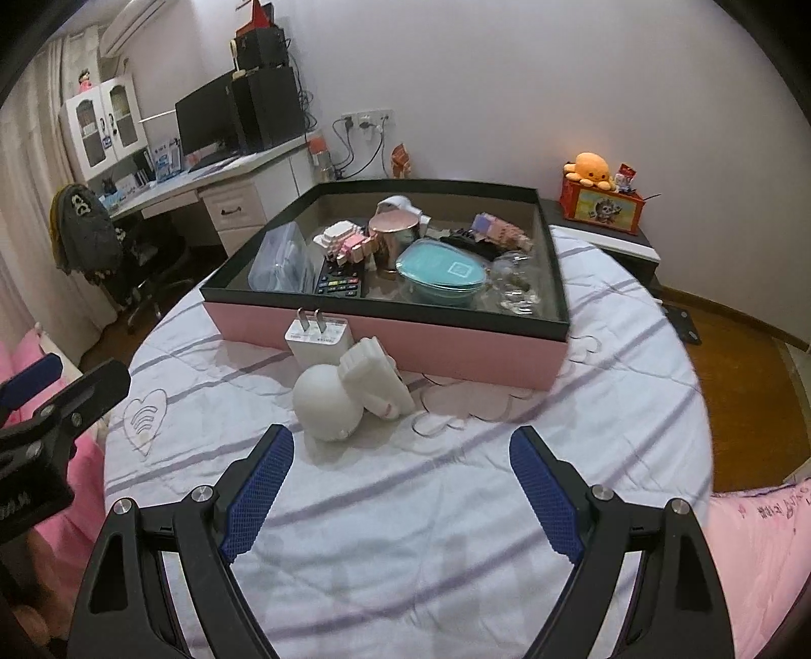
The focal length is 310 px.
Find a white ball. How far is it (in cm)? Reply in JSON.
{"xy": [327, 401], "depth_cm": 16.6}
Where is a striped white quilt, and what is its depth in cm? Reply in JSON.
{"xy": [406, 507], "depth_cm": 15.2}
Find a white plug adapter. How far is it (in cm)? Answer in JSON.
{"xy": [317, 345], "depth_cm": 18.5}
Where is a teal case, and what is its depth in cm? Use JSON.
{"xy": [441, 269], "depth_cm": 23.4}
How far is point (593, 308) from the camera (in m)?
0.238
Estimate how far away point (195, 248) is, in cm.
200.0
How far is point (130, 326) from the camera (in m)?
1.475
